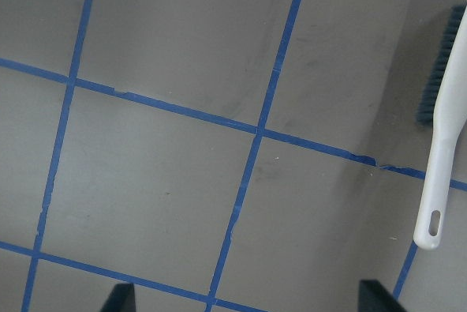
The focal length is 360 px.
Lateral offset, tool tip to the handle at pixel [435, 186] (cm)? Answer in JSON. Use signs: + is right.
=> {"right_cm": 22.3}
What's the camera's distance to the handle at pixel [435, 186] (cm)? Answer in JSON.
=> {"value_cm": 39.4}
Along the gripper's own up/down axis, how far is the handle at pixel [435, 186] from the gripper's pointing line (cm)? Answer in JSON. Use signs: + is up.
=> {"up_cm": 0.5}
